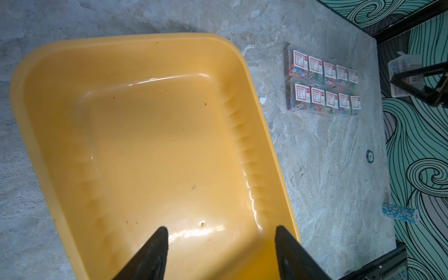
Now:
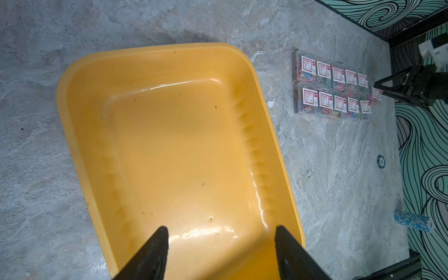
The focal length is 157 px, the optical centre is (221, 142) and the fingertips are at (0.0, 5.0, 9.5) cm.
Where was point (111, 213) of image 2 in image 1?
[87, 227]
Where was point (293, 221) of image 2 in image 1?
[288, 221]
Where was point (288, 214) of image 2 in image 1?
[282, 214]
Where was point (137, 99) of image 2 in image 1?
[116, 96]
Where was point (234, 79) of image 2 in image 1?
[224, 74]
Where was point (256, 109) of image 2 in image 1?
[248, 106]
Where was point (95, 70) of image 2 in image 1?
[61, 62]
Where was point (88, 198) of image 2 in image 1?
[54, 213]
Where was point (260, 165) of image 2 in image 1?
[253, 164]
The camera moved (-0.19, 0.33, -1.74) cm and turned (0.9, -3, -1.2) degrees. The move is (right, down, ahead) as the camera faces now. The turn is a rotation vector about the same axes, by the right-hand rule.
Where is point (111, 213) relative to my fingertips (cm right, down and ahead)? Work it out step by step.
Match in image 1: (87, 227)
Lens distortion: small
Corrected for the turn = (87, 227) rotated by (-0.9, 3, 1.2) degrees = (98, 224)
Disparity in x = 98 - 111 = -13 px
Pixels from centre = 98 - 221 = -123 px
Depth = (focal length * move right - pixels from centre * move ahead) / disparity = (157 * (-0.19) - (-123) * (-1.74)) / (-13) = (-29.83 - 214.02) / (-13) = -243.85 / (-13) = 18.8 cm
Right of the camera ~ -13.1 cm
Down from the camera ~ 8.0 cm
Offset = (right, down, depth) - fingertips = (-13.1, 8.0, 18.8) - (0.0, 5.0, 9.5) = (-13.1, 3.0, 9.3) cm
Between the fingers? no
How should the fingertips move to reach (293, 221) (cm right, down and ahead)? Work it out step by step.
Match in image 1: (288, 221)
Lens distortion: small
Corrected for the turn = (288, 221) rotated by (-0.9, 3, 1.2) degrees = (297, 228)
Disparity in y = 228 - 221 = 7 px, too small to triangulate
Estimated depth ~ 25.8 cm
Right of the camera ~ 12.0 cm
Down from the camera ~ 12.2 cm
Offset = (right, down, depth) - fingertips = (12.0, 12.2, 25.8) - (0.0, 5.0, 9.5) = (12.0, 7.2, 16.3) cm
Between the fingers? no
